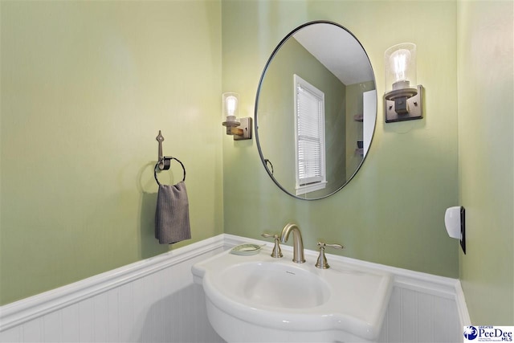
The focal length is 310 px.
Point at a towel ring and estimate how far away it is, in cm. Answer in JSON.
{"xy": [166, 166], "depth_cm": 134.1}
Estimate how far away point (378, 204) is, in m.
1.219
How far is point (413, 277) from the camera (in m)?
1.152
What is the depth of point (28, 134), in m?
1.006
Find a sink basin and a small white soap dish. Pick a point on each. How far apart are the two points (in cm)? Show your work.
Sink basin: at (274, 285), depth ≈ 128.4 cm
Small white soap dish: at (246, 249), depth ≈ 142.1 cm
Offset across the image ≈ 16.6 cm
Depth offset = 142.1 − 128.4 = 13.7 cm
Straight-line distance = √(offset across the image² + depth offset²) = √(16.6² + 13.7²) = 21.5 cm
